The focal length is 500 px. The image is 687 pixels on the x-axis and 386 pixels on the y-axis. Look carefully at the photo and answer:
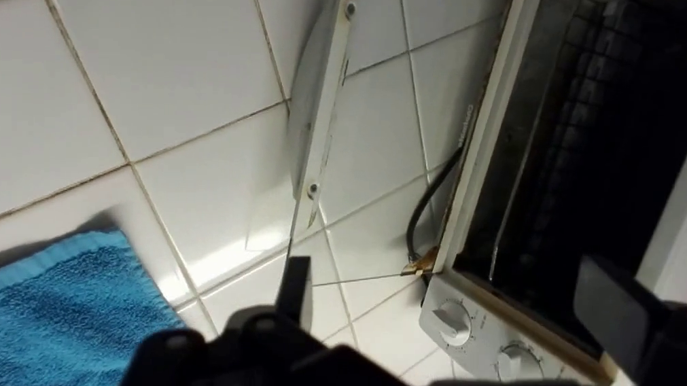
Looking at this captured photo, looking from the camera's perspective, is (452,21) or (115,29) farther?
(452,21)

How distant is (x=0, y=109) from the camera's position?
269mm

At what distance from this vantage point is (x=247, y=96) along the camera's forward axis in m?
0.34

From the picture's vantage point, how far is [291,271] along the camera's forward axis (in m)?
0.14

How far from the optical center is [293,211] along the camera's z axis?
390 millimetres

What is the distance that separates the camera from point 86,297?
0.32 meters

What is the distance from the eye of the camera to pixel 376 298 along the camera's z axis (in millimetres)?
475

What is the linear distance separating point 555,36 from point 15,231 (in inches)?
17.12

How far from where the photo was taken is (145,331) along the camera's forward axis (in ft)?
1.16

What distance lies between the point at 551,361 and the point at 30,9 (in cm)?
41.7

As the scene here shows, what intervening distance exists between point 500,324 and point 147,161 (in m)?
0.31

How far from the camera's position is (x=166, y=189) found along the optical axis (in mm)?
331

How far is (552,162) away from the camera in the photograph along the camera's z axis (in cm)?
49.0

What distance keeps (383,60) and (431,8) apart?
5.7 cm

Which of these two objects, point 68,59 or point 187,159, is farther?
point 187,159

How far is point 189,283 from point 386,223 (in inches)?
6.97

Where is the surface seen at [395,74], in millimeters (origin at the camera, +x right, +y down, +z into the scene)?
(42, -94, 397)

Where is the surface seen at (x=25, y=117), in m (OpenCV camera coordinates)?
(-0.173, -0.041, 0.277)

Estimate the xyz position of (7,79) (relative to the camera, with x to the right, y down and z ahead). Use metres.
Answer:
(-0.176, -0.059, 0.267)

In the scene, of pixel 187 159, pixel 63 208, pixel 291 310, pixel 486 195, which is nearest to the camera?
pixel 291 310

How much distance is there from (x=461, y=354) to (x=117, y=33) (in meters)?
0.39

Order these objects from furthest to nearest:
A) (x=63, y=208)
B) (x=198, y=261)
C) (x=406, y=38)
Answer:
1. (x=406, y=38)
2. (x=198, y=261)
3. (x=63, y=208)
